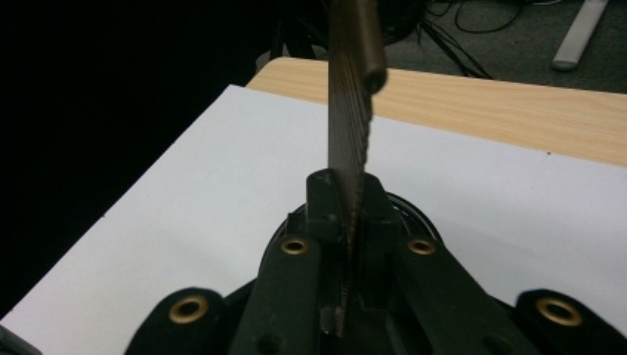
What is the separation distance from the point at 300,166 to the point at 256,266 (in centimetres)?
11.0

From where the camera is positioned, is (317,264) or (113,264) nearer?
(317,264)

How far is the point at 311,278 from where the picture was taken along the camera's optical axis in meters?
0.064

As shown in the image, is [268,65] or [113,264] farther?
[268,65]

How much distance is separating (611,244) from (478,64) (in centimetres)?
120.8

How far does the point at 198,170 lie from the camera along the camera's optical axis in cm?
37.9

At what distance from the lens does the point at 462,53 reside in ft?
4.227

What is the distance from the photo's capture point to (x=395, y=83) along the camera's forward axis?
0.388 meters

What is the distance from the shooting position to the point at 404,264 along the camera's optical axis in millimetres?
70

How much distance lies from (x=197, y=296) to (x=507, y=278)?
213 millimetres

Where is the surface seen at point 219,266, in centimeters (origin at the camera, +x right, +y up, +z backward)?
(-8.4, -8.1, -28.9)

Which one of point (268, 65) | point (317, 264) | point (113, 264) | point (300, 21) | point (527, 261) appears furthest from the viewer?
point (300, 21)

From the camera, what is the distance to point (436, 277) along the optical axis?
0.064 metres

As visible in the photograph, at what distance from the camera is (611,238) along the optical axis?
0.201 m

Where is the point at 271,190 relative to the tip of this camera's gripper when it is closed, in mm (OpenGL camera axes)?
(-50, -7, -212)

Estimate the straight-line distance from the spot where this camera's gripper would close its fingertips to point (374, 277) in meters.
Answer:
0.037

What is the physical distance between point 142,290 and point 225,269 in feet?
0.290

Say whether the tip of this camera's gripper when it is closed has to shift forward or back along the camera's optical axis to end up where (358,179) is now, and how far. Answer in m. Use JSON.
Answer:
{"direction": "back", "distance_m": 0.047}

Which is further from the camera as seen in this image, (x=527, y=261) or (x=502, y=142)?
(x=502, y=142)

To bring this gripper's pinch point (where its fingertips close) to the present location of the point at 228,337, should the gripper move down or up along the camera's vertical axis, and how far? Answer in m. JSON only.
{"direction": "down", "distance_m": 0.024}

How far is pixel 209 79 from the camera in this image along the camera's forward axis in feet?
3.804

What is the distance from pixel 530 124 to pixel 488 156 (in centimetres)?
6.8

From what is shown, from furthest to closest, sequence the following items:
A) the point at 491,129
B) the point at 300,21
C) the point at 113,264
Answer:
1. the point at 300,21
2. the point at 113,264
3. the point at 491,129

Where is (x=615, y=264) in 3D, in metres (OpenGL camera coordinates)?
(0.183, -0.053, -0.193)

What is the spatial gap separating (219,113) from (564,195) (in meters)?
0.383

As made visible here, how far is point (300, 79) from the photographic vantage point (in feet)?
1.500

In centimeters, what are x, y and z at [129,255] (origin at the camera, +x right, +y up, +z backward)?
(-19.2, -8.2, -33.5)
